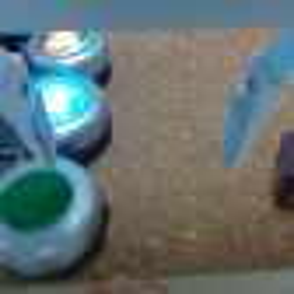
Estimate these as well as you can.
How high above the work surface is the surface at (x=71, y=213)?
0.036m

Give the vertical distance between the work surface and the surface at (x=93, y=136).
0.023m

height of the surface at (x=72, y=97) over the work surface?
0.041m

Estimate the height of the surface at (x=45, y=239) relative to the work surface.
0.034m

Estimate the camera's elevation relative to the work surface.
0.218m

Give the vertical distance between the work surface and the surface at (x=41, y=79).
0.044m

